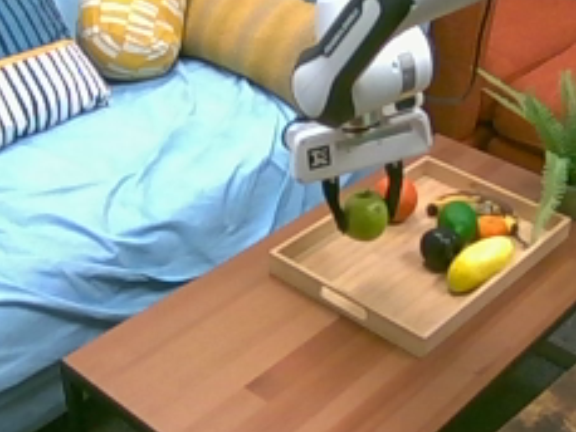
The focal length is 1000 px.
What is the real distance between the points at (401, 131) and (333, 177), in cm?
11.0
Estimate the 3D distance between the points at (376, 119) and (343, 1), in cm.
16.6
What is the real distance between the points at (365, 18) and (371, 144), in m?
0.314
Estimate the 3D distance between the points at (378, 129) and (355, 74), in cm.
24.6
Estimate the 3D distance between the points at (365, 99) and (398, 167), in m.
0.241
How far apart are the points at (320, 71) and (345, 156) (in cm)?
22.8
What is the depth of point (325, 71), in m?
1.139
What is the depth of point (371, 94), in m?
1.168
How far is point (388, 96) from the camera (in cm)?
118.7
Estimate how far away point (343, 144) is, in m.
1.346
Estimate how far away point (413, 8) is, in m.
1.021
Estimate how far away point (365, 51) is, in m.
1.077
